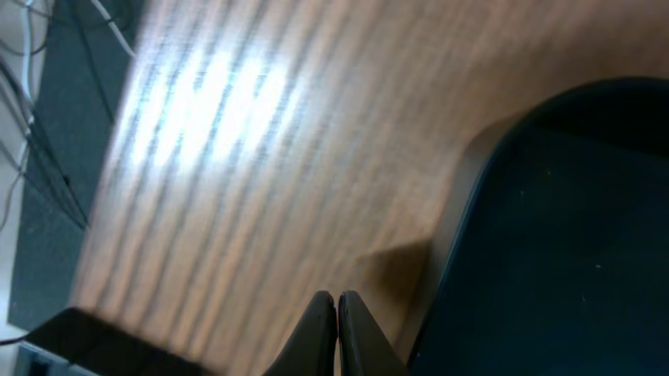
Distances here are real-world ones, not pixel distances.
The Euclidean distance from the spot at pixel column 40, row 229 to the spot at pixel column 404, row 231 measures 13.6 centimetres.
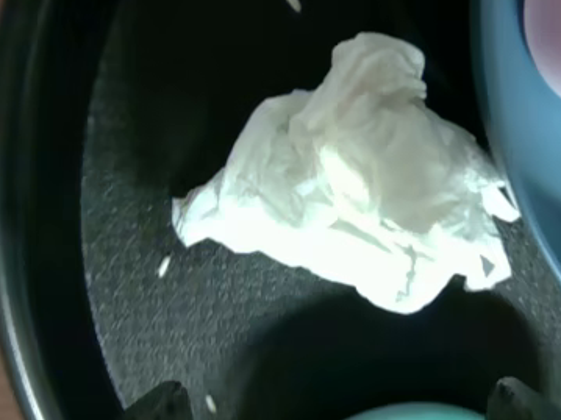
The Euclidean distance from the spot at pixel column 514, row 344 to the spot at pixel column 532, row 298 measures 1.6 centimetres.
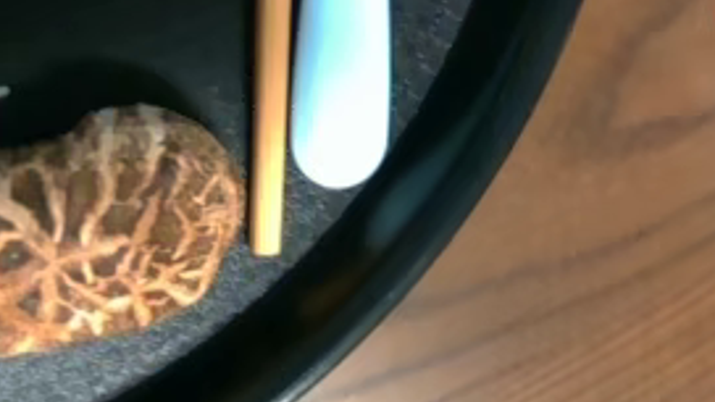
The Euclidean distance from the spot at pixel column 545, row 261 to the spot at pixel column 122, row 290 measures 11.3 centimetres.
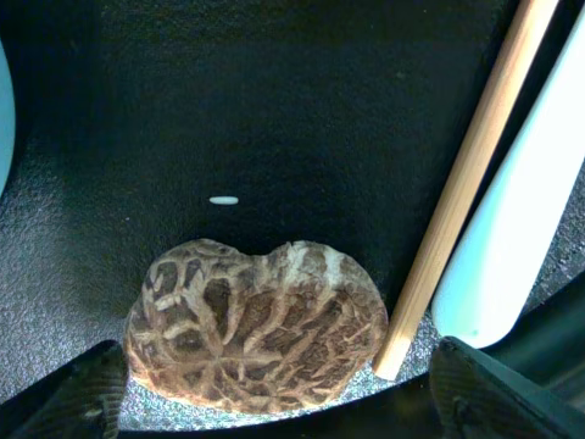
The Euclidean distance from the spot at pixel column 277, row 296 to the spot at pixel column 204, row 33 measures 6.3 centimetres.
